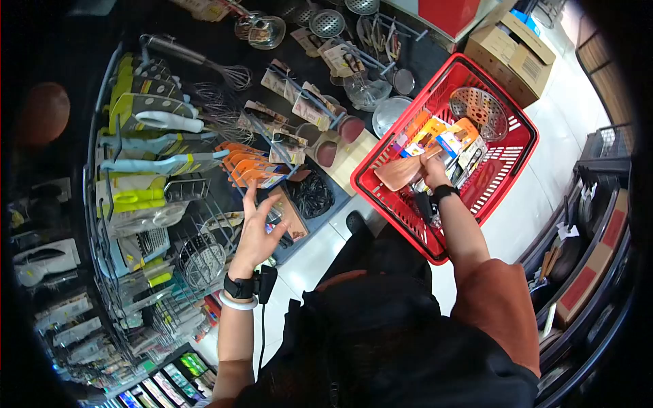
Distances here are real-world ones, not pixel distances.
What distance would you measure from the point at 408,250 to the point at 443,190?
0.518 feet

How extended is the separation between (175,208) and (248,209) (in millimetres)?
252

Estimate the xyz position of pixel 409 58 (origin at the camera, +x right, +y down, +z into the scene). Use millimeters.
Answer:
(277, -471, 542)

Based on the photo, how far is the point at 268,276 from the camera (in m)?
0.339

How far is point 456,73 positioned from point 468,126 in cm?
17.9

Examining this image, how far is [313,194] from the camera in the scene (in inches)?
41.40

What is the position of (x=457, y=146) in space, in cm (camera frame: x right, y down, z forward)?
(36.7, -15.0, 49.2)

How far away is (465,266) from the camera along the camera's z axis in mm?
262

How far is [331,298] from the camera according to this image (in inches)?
11.61

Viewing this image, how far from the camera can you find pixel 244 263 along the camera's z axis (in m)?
0.304

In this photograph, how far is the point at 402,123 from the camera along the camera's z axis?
447 mm

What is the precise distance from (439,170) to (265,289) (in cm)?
44.9

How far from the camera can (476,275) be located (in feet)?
0.714

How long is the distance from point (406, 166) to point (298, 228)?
0.775 meters

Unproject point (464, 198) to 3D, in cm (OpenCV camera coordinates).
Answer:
(45.0, -0.4, 57.3)

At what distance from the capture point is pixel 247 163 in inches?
19.70

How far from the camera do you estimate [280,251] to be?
4.007ft
